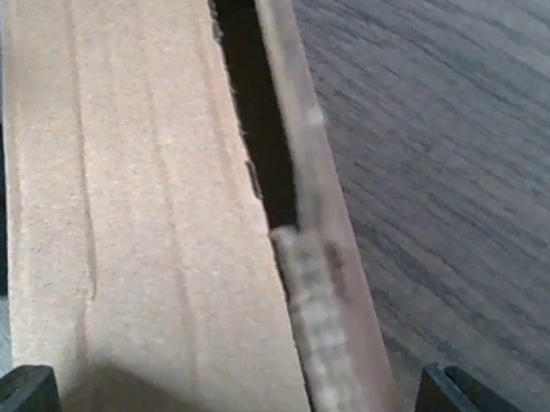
Input: Compute the depth of the spot at (361, 64) in camera coordinates. Give it in centimeters. A rough figure will do.
Output: 22 centimetres.
Input: What distance separates the spot at (89, 372) from the camera in centimeters? A rough figure will do.
Output: 9 centimetres.
Input: Calculate the distance from the spot at (89, 372) to the spot at (482, 185). Give it in centimeters. A rough figure will do.
Output: 14 centimetres.
Input: How much more distant than the spot at (11, 242) is the spot at (411, 20) in centimeters? A rough figure will do.
Output: 11 centimetres.
Input: For this image, is the spot at (28, 285) less than 5 centimetres away from the camera?
Output: No.
Input: Please report the distance between the lens and the spot at (505, 239). Give it in centimeters. A rough figure will do.
Output: 19 centimetres.
